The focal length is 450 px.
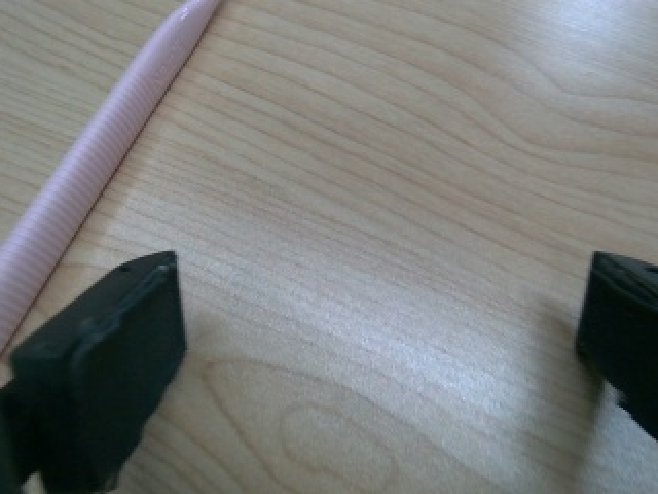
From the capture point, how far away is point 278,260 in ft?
0.363

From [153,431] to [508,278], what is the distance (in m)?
0.086

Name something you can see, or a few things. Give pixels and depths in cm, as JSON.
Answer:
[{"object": "ribbed handle", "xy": [70, 196], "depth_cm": 11.3}]

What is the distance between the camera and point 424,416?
9.3cm

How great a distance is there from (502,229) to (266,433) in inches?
2.92

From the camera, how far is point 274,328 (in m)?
0.103

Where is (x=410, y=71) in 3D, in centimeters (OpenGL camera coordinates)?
(2.6, 5.5, -14.0)

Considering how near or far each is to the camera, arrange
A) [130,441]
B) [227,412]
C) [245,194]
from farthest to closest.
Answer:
[245,194] → [227,412] → [130,441]

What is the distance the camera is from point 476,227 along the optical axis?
0.372ft

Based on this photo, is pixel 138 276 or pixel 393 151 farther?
pixel 393 151

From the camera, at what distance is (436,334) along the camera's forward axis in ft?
0.331

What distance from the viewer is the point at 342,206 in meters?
0.117

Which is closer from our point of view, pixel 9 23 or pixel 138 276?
pixel 138 276

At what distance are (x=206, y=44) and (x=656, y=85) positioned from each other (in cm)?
14.3

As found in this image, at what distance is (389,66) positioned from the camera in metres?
0.141

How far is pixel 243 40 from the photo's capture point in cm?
14.8

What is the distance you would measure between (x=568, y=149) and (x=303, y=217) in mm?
77

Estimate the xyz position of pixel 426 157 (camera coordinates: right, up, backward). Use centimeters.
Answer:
(2.7, 2.5, -12.4)
